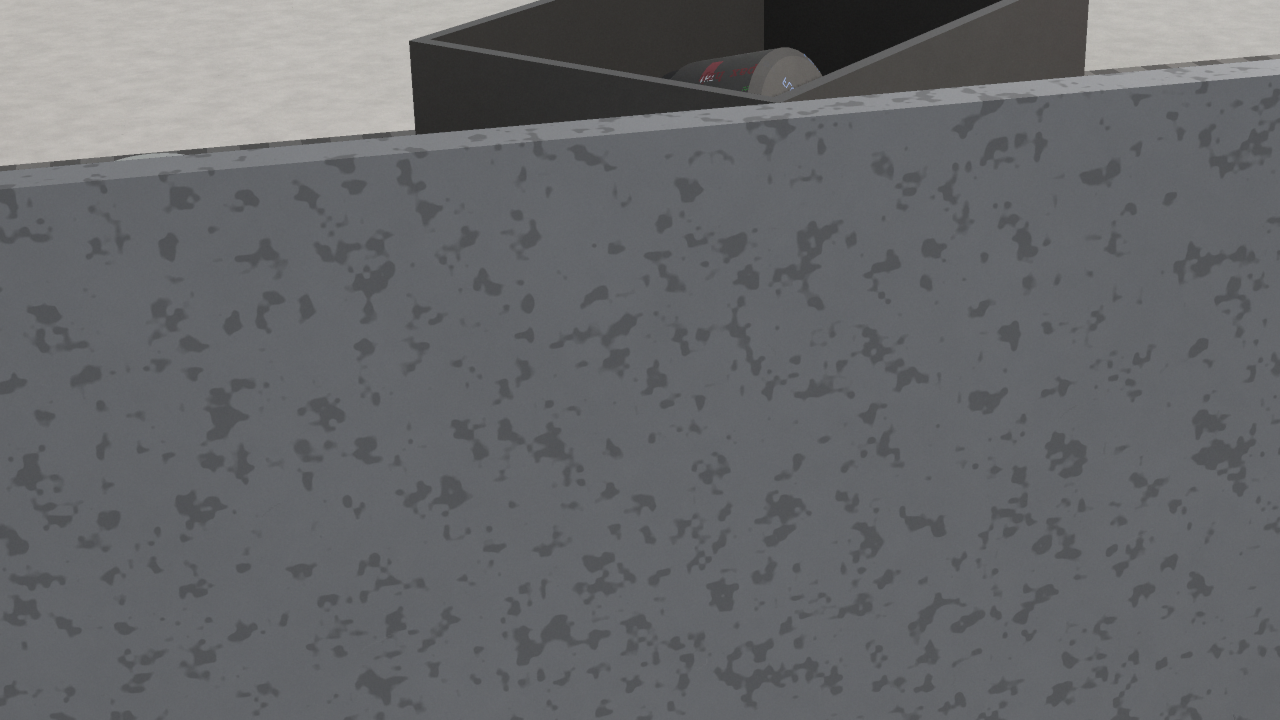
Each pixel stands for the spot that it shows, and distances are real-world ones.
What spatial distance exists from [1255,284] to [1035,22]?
0.55 meters

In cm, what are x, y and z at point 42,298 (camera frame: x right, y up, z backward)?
(-19.3, 2.0, -65.1)

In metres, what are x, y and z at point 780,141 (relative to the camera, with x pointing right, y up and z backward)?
(0.048, 0.075, -0.689)

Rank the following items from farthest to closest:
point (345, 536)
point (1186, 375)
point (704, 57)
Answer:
point (704, 57) → point (1186, 375) → point (345, 536)

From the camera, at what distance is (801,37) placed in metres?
1.47

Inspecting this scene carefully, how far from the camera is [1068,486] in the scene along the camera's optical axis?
0.77 m

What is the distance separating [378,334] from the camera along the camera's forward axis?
682mm

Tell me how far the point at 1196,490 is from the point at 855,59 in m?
0.72

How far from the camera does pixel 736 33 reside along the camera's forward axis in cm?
145.7

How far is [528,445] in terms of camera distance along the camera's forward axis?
0.71 m

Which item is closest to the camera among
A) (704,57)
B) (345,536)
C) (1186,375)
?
(345,536)

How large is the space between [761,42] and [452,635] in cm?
84.1

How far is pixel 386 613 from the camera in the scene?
72.3cm

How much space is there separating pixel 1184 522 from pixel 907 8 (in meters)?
0.69

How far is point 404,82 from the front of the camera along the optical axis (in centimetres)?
427.8

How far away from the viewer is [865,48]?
4.723 ft

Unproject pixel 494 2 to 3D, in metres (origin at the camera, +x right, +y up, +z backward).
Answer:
(-0.359, 0.882, -4.957)

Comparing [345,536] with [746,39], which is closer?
[345,536]

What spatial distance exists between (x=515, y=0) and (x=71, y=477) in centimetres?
439.6

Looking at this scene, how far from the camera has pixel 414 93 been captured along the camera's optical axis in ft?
3.94

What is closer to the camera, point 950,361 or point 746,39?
point 950,361

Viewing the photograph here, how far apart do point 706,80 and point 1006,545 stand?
0.58 metres

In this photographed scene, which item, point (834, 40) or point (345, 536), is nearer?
point (345, 536)
